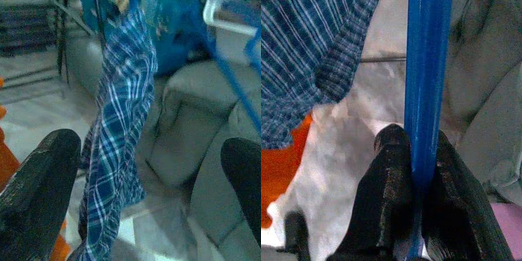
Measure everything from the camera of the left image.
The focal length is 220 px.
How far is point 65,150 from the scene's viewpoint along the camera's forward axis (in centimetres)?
7.9

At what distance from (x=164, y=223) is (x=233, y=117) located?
49.8 centimetres

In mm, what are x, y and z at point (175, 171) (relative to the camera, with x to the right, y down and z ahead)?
(185, 171, 904)

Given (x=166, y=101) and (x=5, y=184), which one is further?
(x=166, y=101)

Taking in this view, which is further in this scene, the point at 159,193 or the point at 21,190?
the point at 159,193

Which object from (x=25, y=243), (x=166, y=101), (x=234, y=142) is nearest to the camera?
(x=25, y=243)

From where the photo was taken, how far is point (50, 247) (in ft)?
0.220

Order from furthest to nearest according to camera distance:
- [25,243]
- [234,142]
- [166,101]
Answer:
[166,101]
[234,142]
[25,243]

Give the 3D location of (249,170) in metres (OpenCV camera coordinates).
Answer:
(0.042, 0.014, 0.076)

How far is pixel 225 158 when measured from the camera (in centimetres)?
9.2

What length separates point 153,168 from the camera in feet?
3.119

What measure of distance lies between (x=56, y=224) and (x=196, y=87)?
0.598 meters

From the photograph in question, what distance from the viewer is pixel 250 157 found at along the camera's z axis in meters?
0.073

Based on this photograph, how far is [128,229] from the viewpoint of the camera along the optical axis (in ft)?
2.664

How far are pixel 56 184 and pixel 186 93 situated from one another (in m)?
0.626

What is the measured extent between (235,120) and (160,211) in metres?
0.488

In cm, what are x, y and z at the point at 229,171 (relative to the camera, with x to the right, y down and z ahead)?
(4.2, 1.8, 9.2)

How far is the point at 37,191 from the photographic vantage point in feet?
0.215

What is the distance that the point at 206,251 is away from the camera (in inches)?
30.98

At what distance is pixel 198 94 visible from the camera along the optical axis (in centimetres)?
62.1

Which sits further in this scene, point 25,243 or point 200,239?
point 200,239

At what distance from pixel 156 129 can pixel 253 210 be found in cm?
79.1

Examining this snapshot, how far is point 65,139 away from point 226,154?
64 mm
